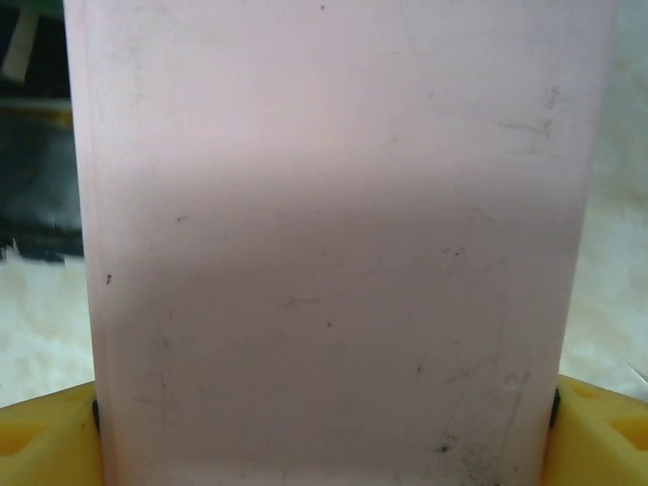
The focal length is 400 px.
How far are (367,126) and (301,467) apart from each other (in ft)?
0.20

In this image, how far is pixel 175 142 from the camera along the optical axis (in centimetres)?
6.3

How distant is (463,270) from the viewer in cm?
6.6

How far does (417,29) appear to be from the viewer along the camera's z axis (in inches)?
2.38

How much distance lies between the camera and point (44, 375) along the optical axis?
274 millimetres

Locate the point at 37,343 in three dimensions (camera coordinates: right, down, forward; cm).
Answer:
(-20.0, 6.7, 27.5)

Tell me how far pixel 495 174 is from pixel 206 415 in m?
0.07

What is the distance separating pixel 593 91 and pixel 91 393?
0.350ft

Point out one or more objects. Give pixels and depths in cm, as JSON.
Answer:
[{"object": "case", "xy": [324, 223], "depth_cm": 6.5}]

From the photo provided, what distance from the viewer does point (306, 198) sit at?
6.5 cm

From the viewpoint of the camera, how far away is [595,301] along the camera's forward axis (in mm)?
215

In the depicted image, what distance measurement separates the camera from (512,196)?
6.4 cm

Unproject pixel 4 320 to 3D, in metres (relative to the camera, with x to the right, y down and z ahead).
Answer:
(-0.227, 0.052, 0.280)

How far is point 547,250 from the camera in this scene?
2.58 inches

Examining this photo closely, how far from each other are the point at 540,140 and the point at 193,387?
0.07 meters
